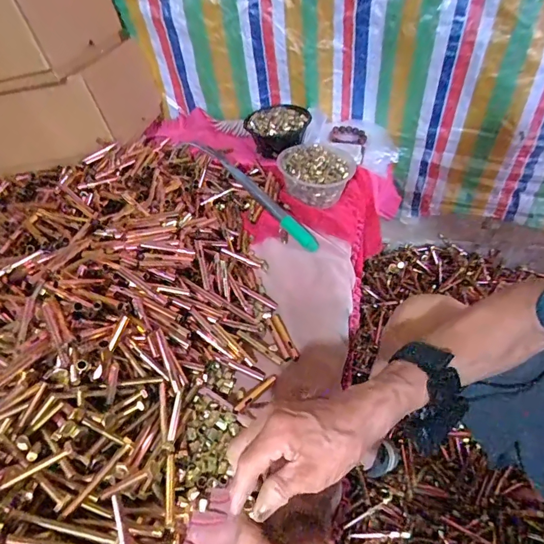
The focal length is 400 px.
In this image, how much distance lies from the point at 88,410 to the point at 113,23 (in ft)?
3.050

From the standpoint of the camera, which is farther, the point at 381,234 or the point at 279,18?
the point at 381,234

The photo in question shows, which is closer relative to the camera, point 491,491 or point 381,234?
point 491,491

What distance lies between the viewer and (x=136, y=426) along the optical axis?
1.623ft

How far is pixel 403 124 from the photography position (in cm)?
109.0

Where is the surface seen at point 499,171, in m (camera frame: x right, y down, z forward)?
(0.598, -0.264, 1.042)

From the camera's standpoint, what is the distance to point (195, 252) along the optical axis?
2.047ft

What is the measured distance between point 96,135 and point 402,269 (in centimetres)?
89.6

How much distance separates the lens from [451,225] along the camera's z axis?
1318 millimetres

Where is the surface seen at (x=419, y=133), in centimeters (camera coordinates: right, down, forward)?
(40.0, -37.7, 107.7)

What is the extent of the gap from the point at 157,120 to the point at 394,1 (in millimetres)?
694

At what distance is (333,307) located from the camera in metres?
0.659

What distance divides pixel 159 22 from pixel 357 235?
0.716m

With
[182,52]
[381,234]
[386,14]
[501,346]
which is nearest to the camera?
[501,346]

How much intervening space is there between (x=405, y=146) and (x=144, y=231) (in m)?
0.832

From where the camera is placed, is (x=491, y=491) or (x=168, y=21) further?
(x=168, y=21)

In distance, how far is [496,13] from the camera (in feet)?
2.843

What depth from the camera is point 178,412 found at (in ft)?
1.604

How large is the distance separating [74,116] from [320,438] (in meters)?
0.850

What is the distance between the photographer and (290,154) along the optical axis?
0.875 m

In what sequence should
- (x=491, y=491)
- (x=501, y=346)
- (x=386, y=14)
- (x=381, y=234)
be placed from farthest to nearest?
(x=381, y=234) → (x=386, y=14) → (x=491, y=491) → (x=501, y=346)

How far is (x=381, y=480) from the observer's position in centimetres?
81.0

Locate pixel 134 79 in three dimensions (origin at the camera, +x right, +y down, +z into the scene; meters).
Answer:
(-0.377, -0.531, 1.090)
